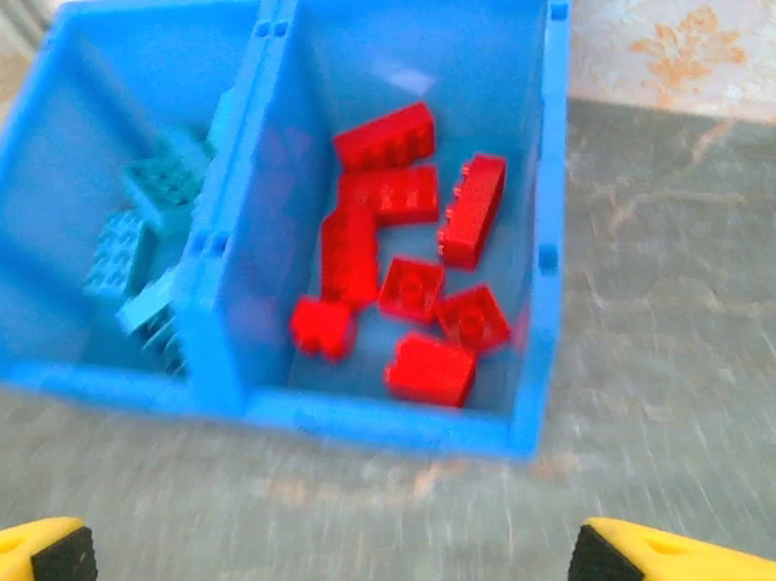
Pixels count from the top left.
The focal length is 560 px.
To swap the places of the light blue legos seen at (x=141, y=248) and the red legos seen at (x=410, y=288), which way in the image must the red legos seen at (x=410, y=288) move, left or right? left
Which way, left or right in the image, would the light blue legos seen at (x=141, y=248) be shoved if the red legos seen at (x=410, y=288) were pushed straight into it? left
